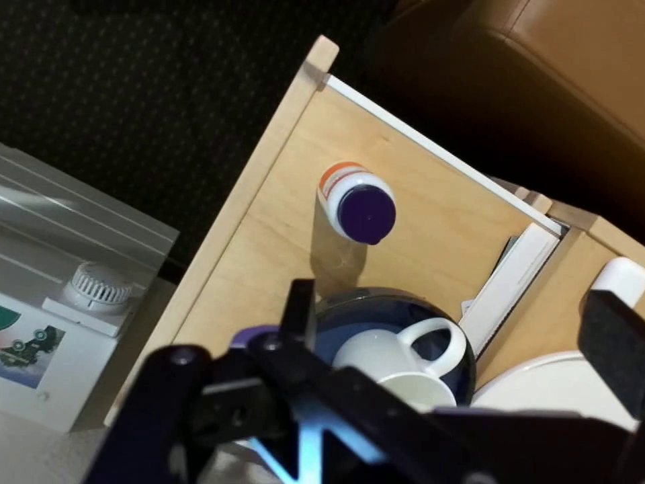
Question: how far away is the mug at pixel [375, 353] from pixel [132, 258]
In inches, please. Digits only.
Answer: 20.2

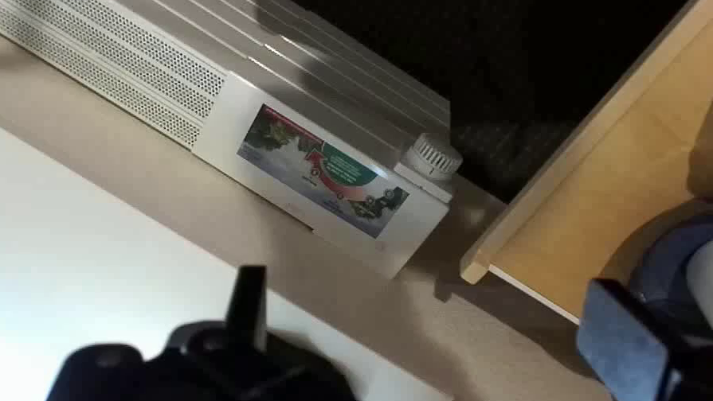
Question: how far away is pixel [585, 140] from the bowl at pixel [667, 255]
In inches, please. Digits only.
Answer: 5.6

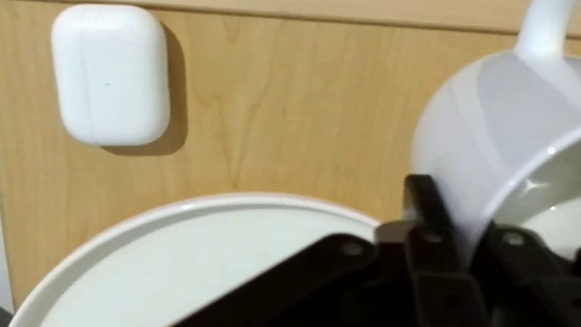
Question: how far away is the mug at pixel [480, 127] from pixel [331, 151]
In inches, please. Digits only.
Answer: 5.1

